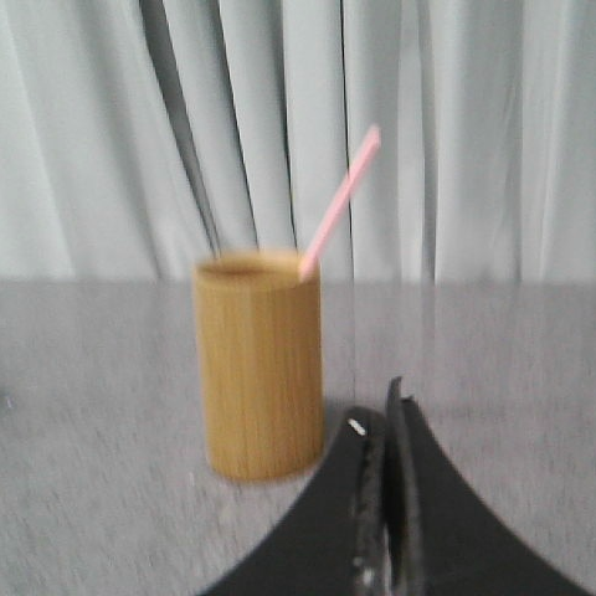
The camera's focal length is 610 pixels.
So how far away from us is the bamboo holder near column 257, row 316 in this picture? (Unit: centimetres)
It's about 36.2 centimetres away.
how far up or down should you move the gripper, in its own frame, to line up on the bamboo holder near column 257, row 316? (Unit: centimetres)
The gripper should go 7.4 centimetres down.
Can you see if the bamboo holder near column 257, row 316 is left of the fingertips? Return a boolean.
true
